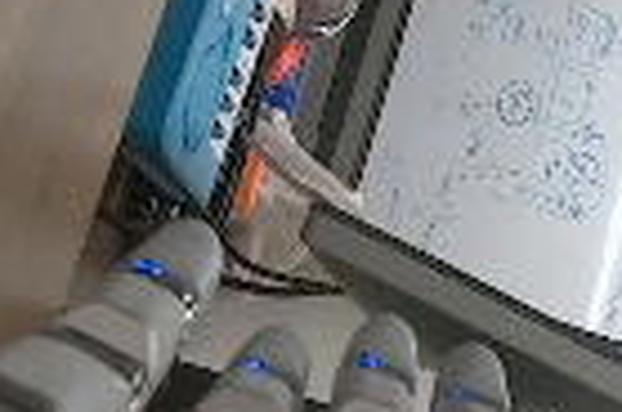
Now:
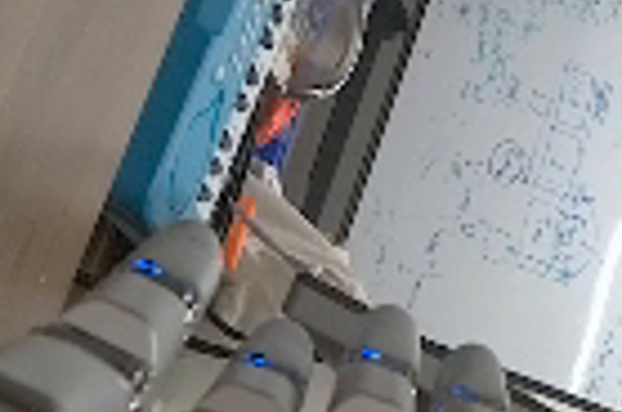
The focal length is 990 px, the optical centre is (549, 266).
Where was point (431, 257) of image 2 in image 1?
[444, 199]
